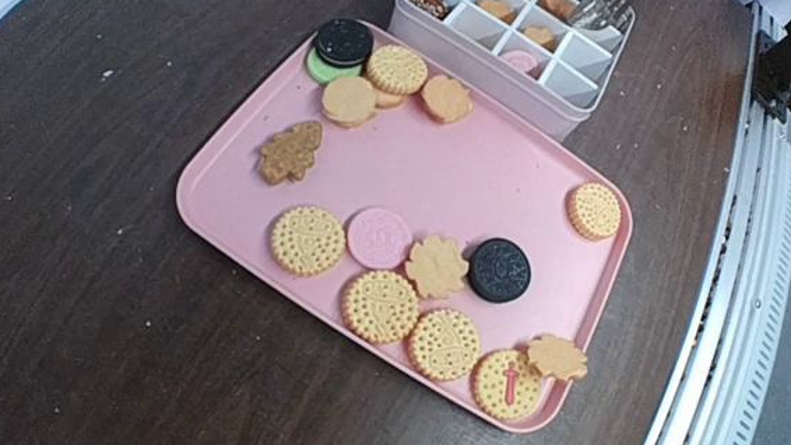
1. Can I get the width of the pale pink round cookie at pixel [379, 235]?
Close to 0.044 meters.
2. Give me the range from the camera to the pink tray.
Roughly 0.356 meters.
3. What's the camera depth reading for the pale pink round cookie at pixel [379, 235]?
Roughly 0.317 meters from the viewpoint.
